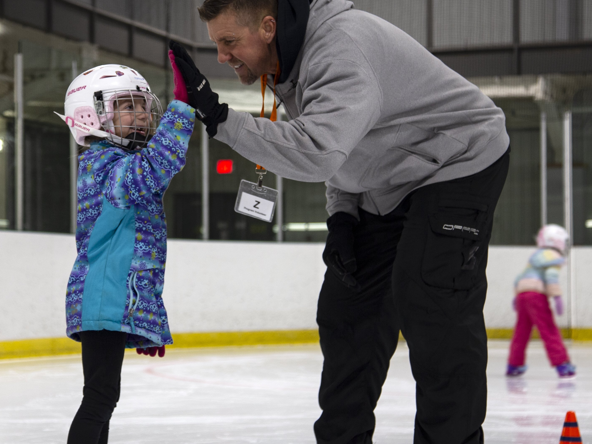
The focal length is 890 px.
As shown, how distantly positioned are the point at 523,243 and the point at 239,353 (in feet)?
15.8

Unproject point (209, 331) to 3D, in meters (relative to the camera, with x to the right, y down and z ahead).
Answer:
(-0.99, 1.26, 10.29)

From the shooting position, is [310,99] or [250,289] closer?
[310,99]

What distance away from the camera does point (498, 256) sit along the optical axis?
11810 millimetres

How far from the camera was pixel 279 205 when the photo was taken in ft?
38.6

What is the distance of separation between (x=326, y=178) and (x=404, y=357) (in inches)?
275

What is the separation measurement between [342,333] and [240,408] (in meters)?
2.55

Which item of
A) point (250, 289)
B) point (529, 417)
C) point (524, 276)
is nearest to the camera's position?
point (529, 417)

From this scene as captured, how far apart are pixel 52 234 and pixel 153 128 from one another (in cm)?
688

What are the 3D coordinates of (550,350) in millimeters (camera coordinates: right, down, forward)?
(1895, 961, 6555)

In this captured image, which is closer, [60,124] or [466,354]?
[466,354]

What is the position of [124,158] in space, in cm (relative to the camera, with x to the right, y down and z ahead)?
(-41, -15, 218)

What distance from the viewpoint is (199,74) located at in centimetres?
204

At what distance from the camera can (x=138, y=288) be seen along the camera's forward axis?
2.18 metres

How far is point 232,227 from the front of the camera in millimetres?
11133

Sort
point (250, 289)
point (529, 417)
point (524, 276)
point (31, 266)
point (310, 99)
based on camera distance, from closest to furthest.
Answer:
point (310, 99), point (529, 417), point (524, 276), point (31, 266), point (250, 289)

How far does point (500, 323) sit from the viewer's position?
11.7 m

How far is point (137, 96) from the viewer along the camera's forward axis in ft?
7.43

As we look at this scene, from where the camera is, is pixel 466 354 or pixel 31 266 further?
pixel 31 266

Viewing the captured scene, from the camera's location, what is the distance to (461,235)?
7.14ft

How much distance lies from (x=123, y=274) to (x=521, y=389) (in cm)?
429

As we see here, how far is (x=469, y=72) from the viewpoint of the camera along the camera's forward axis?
12.0 metres

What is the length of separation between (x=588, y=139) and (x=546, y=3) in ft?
6.29
